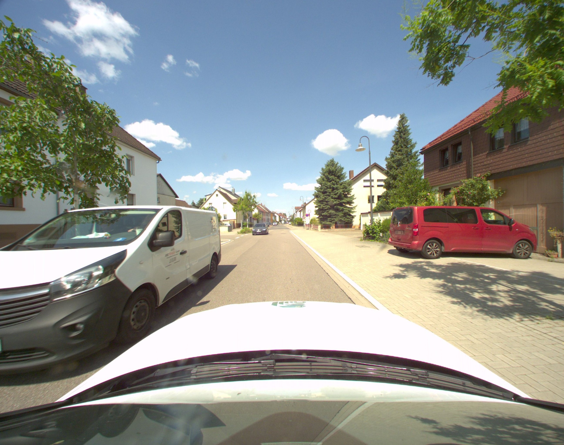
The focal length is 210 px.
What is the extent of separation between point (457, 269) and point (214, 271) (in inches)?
273

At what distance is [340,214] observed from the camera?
100 ft

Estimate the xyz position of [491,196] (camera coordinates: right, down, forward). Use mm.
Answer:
(9811, -1143, 10056)

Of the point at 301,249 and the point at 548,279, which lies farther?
the point at 301,249

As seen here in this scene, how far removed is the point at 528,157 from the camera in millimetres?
8586

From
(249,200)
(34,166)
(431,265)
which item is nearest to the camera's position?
(34,166)

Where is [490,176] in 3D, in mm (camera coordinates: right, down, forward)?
(9921, -2147, 10205)

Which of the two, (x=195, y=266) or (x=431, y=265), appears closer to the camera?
(x=195, y=266)

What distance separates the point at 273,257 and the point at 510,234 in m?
8.79

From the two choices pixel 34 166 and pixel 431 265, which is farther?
pixel 431 265

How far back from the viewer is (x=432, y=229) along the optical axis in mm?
7386

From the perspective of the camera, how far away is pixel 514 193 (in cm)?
941

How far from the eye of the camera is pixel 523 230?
753 cm

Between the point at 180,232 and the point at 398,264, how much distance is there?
6412mm

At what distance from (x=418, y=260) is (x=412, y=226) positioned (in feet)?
3.97

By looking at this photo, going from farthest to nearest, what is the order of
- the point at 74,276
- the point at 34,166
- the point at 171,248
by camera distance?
the point at 34,166 → the point at 171,248 → the point at 74,276

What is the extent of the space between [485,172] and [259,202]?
95.0ft

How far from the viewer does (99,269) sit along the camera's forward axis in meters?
2.65

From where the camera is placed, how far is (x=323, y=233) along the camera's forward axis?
2583 cm

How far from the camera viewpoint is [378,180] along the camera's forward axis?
3681 centimetres

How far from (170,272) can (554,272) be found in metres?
8.88

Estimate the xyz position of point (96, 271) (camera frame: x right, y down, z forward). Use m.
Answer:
(-2.42, 0.63, 2.70)

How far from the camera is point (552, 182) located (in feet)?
26.5
